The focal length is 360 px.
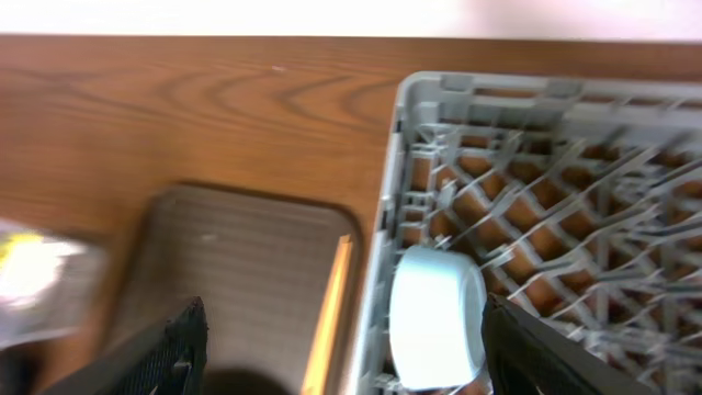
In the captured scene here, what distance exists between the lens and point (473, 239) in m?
0.38

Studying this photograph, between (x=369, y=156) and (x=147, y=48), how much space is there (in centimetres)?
41.5

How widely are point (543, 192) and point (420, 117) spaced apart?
0.15m

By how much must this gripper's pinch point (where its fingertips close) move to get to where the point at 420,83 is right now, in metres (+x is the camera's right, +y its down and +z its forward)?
(0.073, -0.146, 0.259)

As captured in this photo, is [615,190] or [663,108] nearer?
[663,108]

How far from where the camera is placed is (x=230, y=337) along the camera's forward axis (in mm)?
405

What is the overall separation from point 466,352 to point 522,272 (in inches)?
5.97

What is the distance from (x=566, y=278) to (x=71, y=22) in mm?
806

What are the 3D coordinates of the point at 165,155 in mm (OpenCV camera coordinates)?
(-257, -57, 498)

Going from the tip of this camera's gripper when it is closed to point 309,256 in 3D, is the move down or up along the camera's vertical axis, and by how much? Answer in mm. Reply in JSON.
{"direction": "down", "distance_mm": 35}

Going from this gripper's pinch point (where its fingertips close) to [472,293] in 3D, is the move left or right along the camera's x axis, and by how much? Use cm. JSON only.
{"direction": "right", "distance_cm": 9.6}

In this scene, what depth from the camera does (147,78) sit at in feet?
1.79

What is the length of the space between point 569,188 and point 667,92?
0.375 feet

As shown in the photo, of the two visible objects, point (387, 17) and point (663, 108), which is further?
point (387, 17)

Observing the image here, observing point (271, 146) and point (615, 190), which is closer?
point (615, 190)

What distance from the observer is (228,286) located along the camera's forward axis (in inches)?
16.63

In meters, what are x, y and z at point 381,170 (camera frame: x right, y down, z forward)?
(0.041, -0.030, 0.431)

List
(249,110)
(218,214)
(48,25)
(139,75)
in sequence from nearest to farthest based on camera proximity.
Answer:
(218,214) → (249,110) → (139,75) → (48,25)

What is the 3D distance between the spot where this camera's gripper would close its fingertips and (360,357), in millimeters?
211

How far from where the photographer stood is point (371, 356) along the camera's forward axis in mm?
311

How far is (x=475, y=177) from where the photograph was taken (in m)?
0.40

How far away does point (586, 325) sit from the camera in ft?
1.10

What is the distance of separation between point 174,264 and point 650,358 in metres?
0.51

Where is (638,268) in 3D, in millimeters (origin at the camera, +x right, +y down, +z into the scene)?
(280, 70, 338)

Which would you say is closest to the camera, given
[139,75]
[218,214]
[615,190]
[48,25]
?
[615,190]

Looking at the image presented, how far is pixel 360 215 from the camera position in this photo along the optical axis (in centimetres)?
41.9

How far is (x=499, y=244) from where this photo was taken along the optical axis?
0.38 m
